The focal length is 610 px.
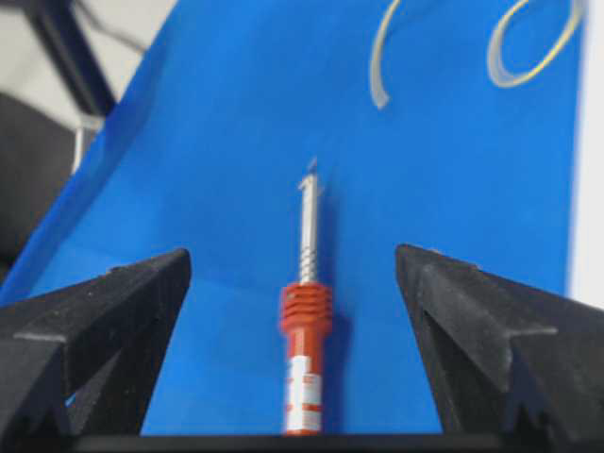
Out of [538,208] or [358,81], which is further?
[358,81]

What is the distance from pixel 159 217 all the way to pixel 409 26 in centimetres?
22.2

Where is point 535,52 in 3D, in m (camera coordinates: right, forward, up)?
(0.154, 0.397, 0.119)

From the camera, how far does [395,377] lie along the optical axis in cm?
29.3

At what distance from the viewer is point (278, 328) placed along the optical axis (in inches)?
12.54

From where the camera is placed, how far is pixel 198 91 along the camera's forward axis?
420 millimetres

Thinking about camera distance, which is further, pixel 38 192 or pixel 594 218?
pixel 38 192

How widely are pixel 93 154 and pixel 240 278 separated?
144 millimetres

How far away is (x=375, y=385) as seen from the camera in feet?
0.959

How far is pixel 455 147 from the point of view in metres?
0.371

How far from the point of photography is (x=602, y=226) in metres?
0.325

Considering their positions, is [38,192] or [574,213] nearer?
[574,213]

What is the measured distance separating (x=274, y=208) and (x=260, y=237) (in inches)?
0.85

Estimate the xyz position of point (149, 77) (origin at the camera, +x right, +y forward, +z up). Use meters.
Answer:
(-0.104, 0.432, 0.111)

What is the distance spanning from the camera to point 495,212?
33.9 centimetres

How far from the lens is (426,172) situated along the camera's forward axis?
362 millimetres

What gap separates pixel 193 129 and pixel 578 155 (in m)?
0.237

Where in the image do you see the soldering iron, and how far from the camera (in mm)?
(305, 321), 287 mm
